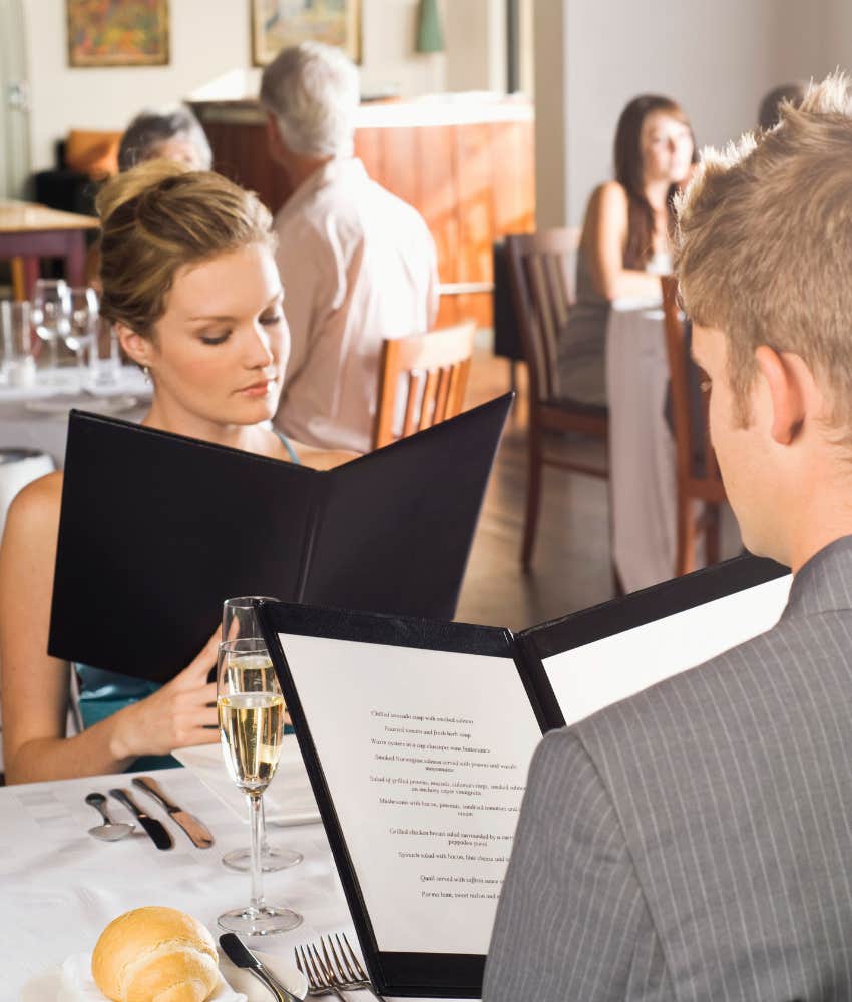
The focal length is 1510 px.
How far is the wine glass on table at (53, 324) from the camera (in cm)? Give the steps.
Opposite edges: (53, 279), (46, 368)
True size across the line of sight ≈ 22.9 cm
Size in pixels = √((53 - 46)² + (368 - 279)²) = 89 px
Distance = focal length · true size / size in pixels = 1510 · 22.9 / 89 = 388.5 cm
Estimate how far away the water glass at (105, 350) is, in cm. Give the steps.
Opposite edges: (102, 317), (101, 390)
True size across the line of sight ≈ 18.4 cm
Size in pixels = √((102 - 101)² + (390 - 317)²) = 73 px
Distance = focal length · true size / size in pixels = 1510 · 18.4 / 73 = 380.6 cm
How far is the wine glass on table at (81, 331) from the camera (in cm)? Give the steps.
Opposite edges: (91, 287), (87, 374)
True size across the line of sight ≈ 22.5 cm
Size in pixels = √((91 - 87)² + (374 - 287)²) = 87 px
Distance = focal length · true size / size in pixels = 1510 · 22.5 / 87 = 390.5 cm
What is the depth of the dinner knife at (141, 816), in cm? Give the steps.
Opposite edges: (116, 788), (171, 849)
True size across the line of sight ≈ 6.8 cm
Size in pixels = √((171 - 116)² + (849 - 788)²) = 82 px
Distance = focal length · true size / size in pixels = 1510 · 6.8 / 82 = 125.2 cm
